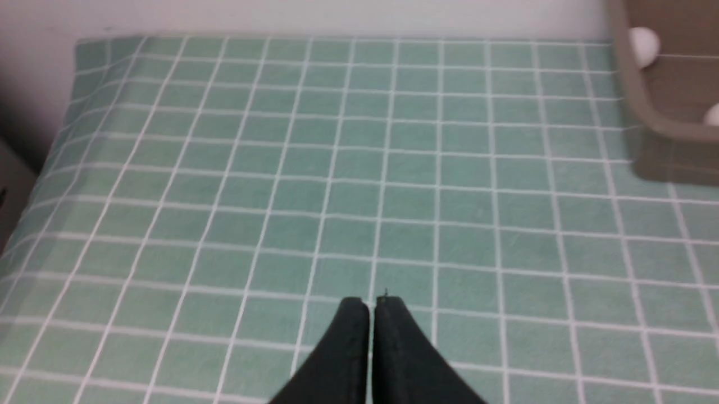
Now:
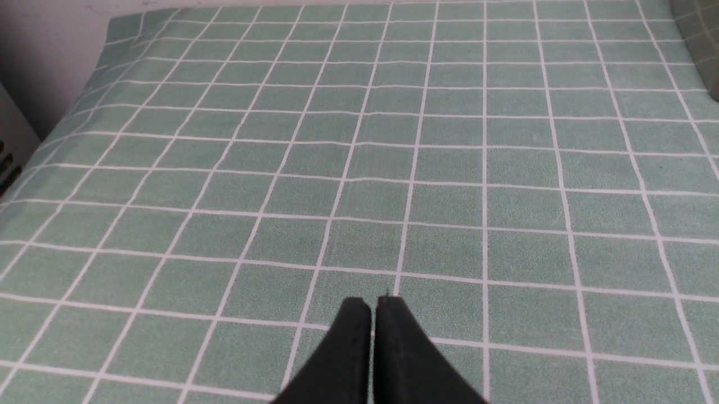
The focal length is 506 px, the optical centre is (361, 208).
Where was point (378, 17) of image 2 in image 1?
[342, 58]
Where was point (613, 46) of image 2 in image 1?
[554, 105]
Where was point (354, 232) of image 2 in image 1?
[324, 315]
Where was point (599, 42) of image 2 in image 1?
[542, 99]
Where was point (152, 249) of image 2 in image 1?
[152, 334]
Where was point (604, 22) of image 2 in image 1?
[549, 73]
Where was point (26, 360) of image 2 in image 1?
out of view
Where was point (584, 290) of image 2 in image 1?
[505, 373]
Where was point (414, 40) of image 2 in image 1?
[376, 90]
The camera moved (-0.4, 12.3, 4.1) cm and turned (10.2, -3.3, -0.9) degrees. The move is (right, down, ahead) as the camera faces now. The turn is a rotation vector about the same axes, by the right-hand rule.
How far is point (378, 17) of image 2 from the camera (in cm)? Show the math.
Match in image 1: (342, 58)
Lens distortion: small
Corrected for the turn = (342, 58) rotated by (-10.2, 3.3, 0.9) degrees = (373, 152)
Parallax in y = 152 - 17 = 135 px
Pixels from centre = 152 - 208 = -56 px
Depth = (focal length * move down - pixels from centre * move ahead) / parallax = (506 * 12.3 - (-56) * 4.1) / 135 = (6223.8 - (-229.6)) / 135 = 6453.4 / 135 = 47.8 cm
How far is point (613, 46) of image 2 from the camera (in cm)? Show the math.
Match in image 1: (554, 105)
Lens distortion: small
Corrected for the turn = (554, 105) rotated by (-10.2, 3.3, 0.9) degrees = (585, 198)
Parallax in y = 198 - 46 = 152 px
Pixels from centre = 198 - 208 = -10 px
Depth = (focal length * move down - pixels from centre * move ahead) / parallax = (506 * 12.3 - (-10) * 4.1) / 152 = (6223.8 - (-41)) / 152 = 6264.8 / 152 = 41.2 cm
